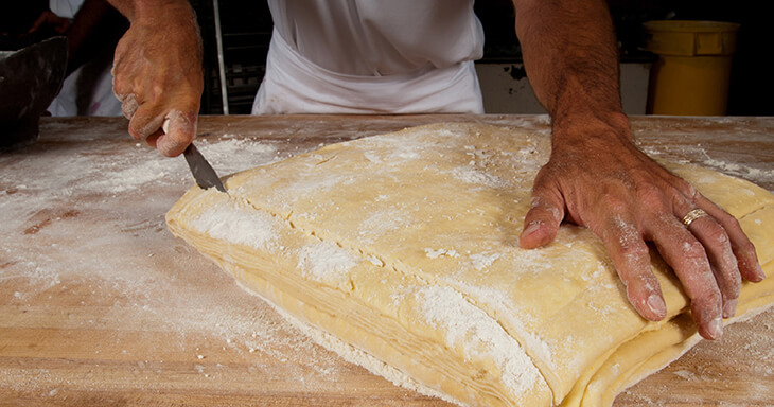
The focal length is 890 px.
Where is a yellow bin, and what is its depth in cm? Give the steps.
Location: (689, 66)
Endpoints: (681, 114), (698, 21)
Span in pixels = sqrt((698 - 681)^2 + (114 - 21)^2) = 95 px
True span: about 42.0 cm
Distance = focal length * true span / span in pixels = 890 * 42.0 / 95 = 393.5 cm
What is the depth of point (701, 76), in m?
3.93
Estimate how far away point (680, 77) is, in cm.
393.4
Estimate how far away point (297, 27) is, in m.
2.59
